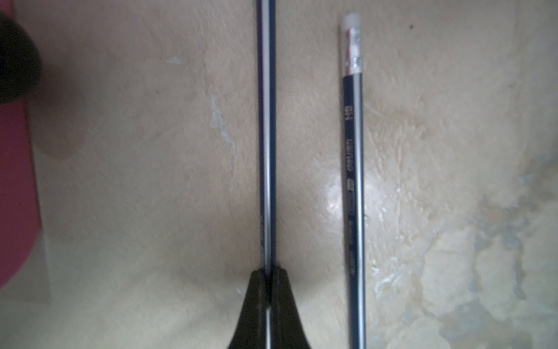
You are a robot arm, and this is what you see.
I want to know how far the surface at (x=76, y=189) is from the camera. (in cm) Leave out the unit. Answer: 8.2
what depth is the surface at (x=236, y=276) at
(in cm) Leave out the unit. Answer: 8.6
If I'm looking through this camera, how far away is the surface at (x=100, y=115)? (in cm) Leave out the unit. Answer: 7.6
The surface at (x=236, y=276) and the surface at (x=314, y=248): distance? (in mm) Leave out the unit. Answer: 36
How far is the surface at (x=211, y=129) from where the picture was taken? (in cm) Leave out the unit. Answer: 7.6
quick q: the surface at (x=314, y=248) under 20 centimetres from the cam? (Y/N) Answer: Y.
